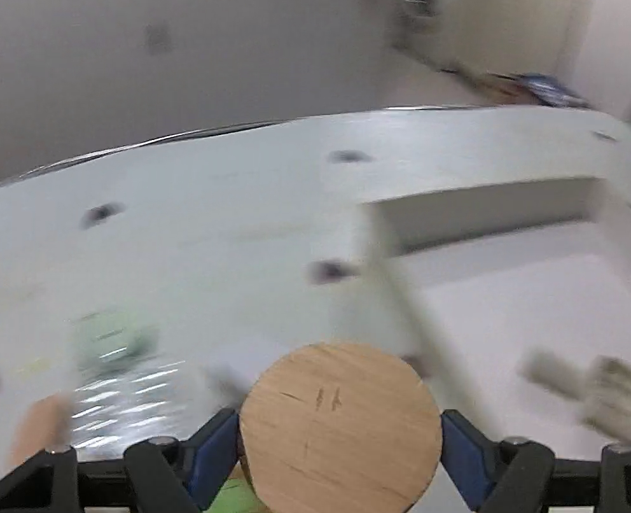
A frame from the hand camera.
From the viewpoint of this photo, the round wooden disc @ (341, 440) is 0.122 metres away.
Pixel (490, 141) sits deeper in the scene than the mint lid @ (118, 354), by 0.263 metres.
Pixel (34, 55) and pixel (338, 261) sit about 0.942 metres from each other.
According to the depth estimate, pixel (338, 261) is 0.387 metres from the camera.
